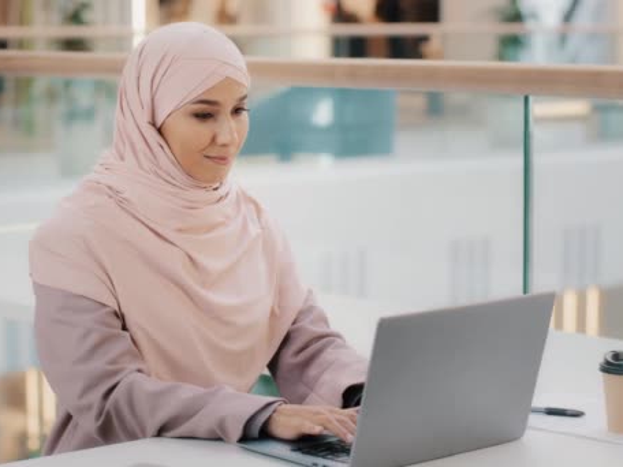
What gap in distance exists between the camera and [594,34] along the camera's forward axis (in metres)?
11.0

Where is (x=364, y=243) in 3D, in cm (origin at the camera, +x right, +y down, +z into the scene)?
(22, 4, 616)

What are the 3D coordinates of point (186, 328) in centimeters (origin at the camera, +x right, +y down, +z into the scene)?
(-17, 13, 198)

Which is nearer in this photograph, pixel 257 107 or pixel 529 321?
pixel 529 321

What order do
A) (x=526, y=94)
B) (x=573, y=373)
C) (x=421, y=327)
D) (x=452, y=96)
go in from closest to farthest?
(x=421, y=327) < (x=573, y=373) < (x=526, y=94) < (x=452, y=96)

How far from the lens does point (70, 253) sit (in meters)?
1.90

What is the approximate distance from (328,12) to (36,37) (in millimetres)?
3875

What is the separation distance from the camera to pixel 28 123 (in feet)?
18.7

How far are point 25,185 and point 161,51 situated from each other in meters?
4.04

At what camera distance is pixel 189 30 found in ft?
6.49

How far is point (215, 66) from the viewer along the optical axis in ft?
6.35

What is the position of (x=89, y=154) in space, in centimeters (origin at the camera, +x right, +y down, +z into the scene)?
(-81, -29, 530)

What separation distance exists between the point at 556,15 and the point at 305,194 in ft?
20.6

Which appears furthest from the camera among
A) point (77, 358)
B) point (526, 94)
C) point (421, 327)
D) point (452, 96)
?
point (452, 96)

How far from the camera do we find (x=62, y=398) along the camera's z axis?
189 centimetres

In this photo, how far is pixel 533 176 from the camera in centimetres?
292

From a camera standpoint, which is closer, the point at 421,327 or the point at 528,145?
the point at 421,327

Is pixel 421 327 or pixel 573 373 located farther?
pixel 573 373

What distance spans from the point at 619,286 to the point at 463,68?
5023mm

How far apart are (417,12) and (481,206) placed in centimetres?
611

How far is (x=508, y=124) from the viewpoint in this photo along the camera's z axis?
4161 mm

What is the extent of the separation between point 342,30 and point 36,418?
4114 mm

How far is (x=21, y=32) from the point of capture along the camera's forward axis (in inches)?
315
